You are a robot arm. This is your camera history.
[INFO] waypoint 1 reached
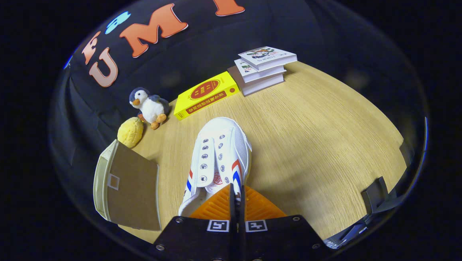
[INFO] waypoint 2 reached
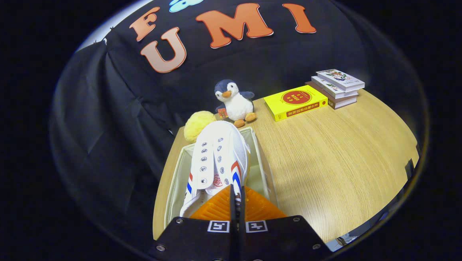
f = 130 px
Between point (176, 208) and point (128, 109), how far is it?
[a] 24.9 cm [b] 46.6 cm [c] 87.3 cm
c
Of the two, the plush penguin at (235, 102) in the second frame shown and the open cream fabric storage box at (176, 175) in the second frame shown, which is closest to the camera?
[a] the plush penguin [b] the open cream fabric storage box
b
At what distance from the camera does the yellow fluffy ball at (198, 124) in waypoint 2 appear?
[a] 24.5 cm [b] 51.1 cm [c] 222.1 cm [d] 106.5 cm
b
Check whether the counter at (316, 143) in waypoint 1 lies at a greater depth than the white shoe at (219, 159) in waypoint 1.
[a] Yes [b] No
a
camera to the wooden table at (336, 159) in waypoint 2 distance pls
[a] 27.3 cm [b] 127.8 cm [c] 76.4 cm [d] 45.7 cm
a
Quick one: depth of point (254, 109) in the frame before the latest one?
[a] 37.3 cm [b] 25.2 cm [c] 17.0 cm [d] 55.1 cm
a
